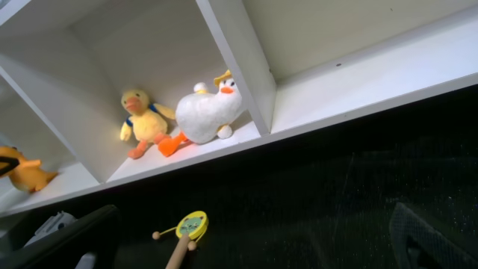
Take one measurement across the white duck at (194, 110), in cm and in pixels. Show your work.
True span ≈ 7.6 cm
Opposite edges: (187, 94), (208, 140)
Span in the image = √((208 − 187)² + (140 − 94)²) = 51 px
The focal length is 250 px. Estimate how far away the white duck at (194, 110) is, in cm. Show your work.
Depth = focal length × true span / span in the image = 250 × 7.6 / 51 = 37.3 cm
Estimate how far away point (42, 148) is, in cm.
71.5
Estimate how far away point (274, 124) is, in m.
0.33
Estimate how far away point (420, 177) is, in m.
0.27
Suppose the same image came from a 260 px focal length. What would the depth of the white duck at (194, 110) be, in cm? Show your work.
Depth = focal length × true span / span in the image = 260 × 7.6 / 51 = 38.7 cm
